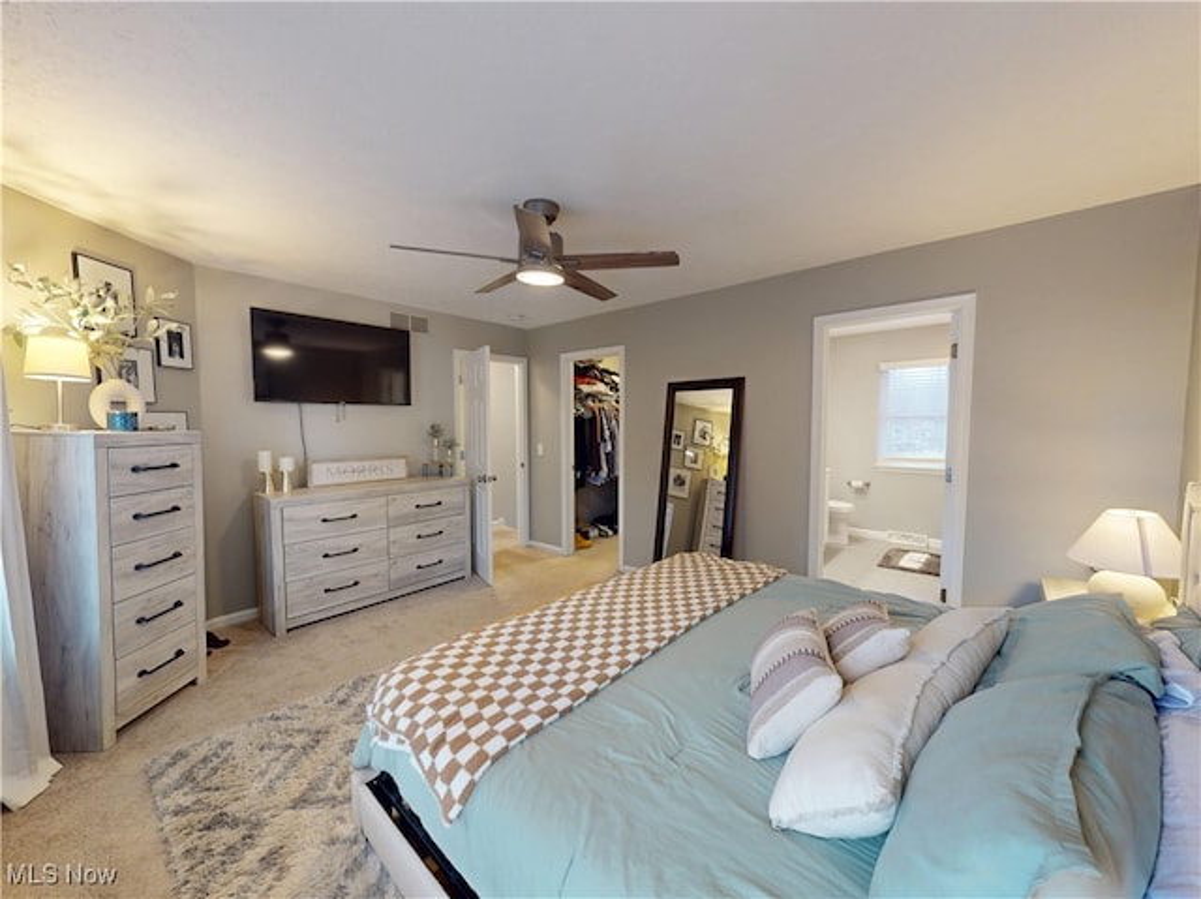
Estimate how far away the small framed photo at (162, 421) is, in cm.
284.2
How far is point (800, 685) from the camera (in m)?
1.084
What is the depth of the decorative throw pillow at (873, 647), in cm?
123.6
